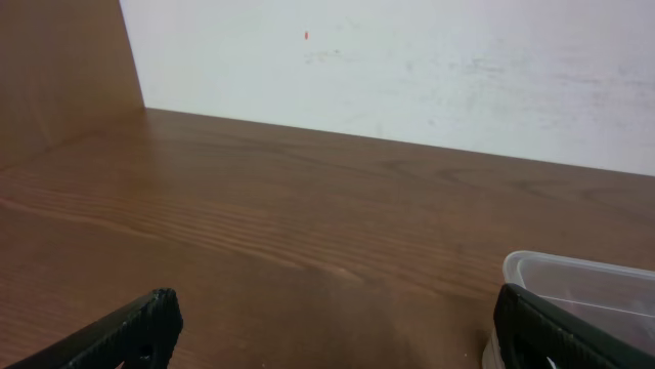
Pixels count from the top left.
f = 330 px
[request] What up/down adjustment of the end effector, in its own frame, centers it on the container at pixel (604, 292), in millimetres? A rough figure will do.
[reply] 80 millimeters down.
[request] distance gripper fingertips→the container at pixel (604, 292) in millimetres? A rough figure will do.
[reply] Roughly 209 millimeters.
